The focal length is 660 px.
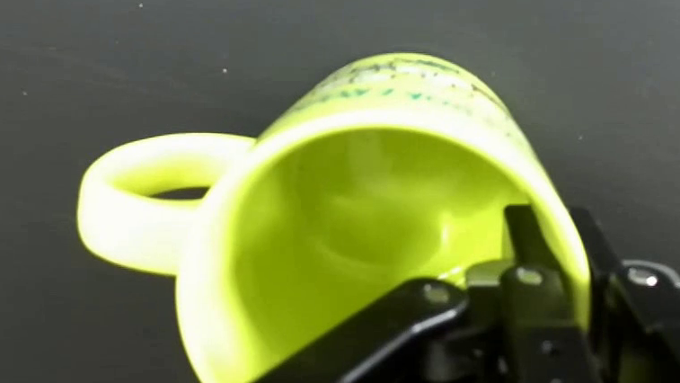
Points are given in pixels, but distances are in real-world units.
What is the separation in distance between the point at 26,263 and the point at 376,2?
163 millimetres

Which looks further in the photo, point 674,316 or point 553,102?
point 553,102

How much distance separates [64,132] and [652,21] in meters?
0.201

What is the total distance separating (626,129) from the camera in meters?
0.207

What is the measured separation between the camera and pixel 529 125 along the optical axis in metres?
0.213

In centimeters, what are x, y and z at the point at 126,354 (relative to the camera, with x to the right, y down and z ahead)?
(-8.1, 6.3, 27.1)

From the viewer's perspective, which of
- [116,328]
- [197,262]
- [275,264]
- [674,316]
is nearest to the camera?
[674,316]

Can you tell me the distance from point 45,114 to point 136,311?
7.9 centimetres

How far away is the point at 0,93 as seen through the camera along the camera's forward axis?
243mm

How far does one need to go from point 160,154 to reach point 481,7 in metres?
0.106

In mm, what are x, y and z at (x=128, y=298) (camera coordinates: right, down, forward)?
(-78, 40, 262)

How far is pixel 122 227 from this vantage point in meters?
0.161

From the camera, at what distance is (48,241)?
25.9 cm

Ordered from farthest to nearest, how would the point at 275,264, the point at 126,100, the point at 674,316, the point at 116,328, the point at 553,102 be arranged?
1. the point at 116,328
2. the point at 126,100
3. the point at 553,102
4. the point at 275,264
5. the point at 674,316

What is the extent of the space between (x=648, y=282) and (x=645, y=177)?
10.5cm

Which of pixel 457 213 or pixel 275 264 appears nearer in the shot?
pixel 275 264

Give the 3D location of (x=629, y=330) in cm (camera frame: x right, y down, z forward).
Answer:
(5.2, 2.5, 11.3)

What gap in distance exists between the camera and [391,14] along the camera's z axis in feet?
0.687

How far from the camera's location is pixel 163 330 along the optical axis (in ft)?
0.868

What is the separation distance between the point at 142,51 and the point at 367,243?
0.098m

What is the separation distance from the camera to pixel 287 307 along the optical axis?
18.1cm

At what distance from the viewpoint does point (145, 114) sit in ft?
0.774
